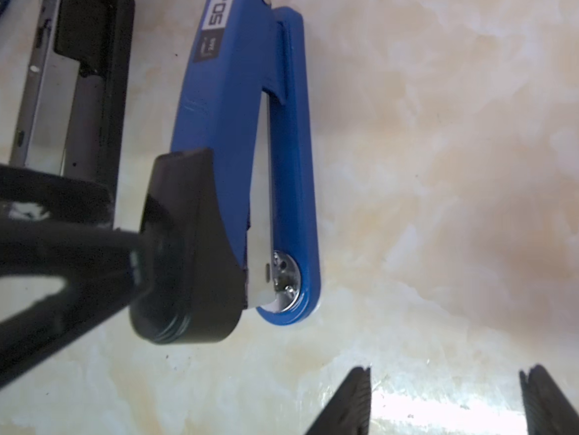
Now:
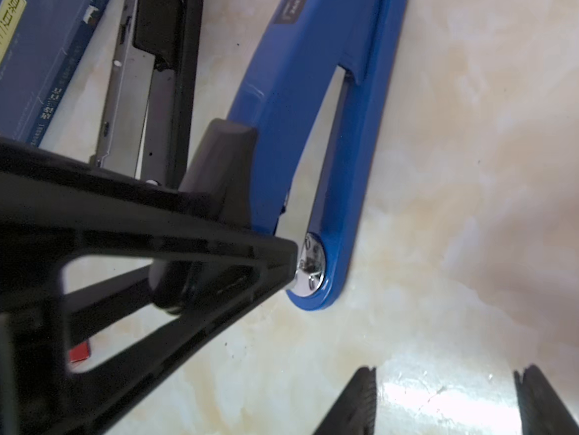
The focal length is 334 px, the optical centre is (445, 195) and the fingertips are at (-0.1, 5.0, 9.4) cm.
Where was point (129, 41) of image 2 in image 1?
[49, 46]
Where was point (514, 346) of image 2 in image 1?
[448, 334]
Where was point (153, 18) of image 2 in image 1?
[78, 22]
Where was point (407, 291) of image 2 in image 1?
[353, 292]
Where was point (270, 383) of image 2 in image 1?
[217, 390]
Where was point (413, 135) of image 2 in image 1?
[357, 152]
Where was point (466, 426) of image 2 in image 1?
[408, 407]
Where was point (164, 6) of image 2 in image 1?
[90, 10]
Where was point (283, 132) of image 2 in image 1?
[235, 152]
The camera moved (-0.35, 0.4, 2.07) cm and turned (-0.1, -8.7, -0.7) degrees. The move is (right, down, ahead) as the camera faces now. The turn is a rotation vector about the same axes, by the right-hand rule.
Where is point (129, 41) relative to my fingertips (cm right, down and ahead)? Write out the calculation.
Match in image 1: (49, 46)
Lens distortion: small
Corrected for the turn = (49, 46) rotated by (0.1, 8.7, 0.7) degrees = (154, 63)
Shift in x = 154 - 129 = 25 px
Pixels from centre = 154 - 445 = -291 px
Depth = (focal length × move right - pixels from centre × move ahead) / shift = (334 × (-0.35) - (-291) × 2.07) / 25 = (-116.9 - (-602.37)) / 25 = 485.47 / 25 = 19.4 cm
Right of the camera ≈ -18.4 cm
Down from the camera ≈ -8.4 cm
Offset = (right, down, depth) - fingertips = (-18.4, -8.4, 19.4) - (-0.1, 5.0, 9.4) = (-18.3, -13.4, 10.0) cm
Would closing now pinch that exact spot? no
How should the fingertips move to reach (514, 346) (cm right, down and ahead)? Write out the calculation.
Match in image 1: (448, 334)
Lens distortion: small
Corrected for the turn = (448, 334) rotated by (0.1, 8.7, 0.7) degrees = (497, 335)
Shift in x = 497 - 514 = -17 px
Pixels from centre = 497 - 445 = 52 px
Depth = (focal length × move right - pixels from centre × move ahead) / shift = (334 × (-0.35) - 52 × 2.07) / (-17) = (-116.9 - 107.64) / (-17) = -224.54 / (-17) = 13.2 cm
Right of the camera ≈ 2.8 cm
Down from the camera ≈ 5.6 cm
Offset = (right, down, depth) - fingertips = (2.8, 5.6, 13.2) - (-0.1, 5.0, 9.4) = (2.9, 0.6, 3.8) cm
Would closing now pinch that exact spot? no
